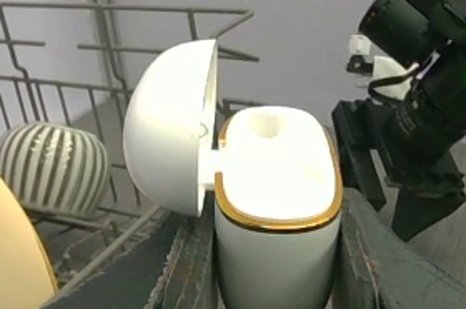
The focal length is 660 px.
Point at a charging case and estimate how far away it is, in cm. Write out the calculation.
Position in the image: (273, 175)
Opposite edges: (158, 58), (329, 292)
Span in the image = √((329 - 158)² + (292 - 58)²) = 290 px
True span ≈ 5.5 cm
Depth = focal length × true span / span in the image = 660 × 5.5 / 290 = 12.5 cm
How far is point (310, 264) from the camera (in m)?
0.112
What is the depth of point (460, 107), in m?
0.499
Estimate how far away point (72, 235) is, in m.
0.586
